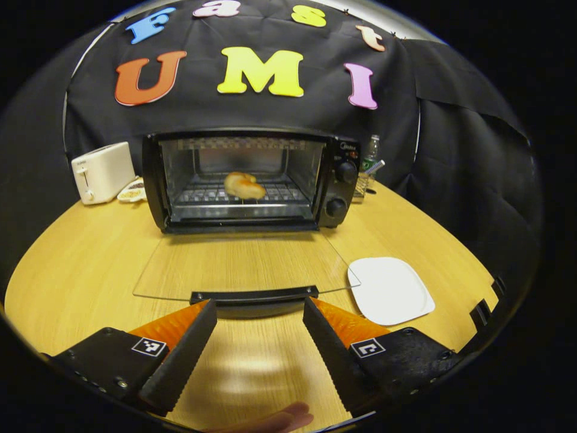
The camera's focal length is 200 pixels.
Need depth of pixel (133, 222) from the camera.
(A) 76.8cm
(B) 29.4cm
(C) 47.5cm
(B) 29.4cm

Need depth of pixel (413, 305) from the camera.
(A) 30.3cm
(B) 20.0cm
(B) 20.0cm

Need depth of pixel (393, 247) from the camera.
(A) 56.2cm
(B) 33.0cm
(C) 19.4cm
(B) 33.0cm

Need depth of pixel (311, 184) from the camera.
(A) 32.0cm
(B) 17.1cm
(A) 32.0cm

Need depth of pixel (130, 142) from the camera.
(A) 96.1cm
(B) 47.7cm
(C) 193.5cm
(B) 47.7cm

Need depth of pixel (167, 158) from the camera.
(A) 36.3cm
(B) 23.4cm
(B) 23.4cm

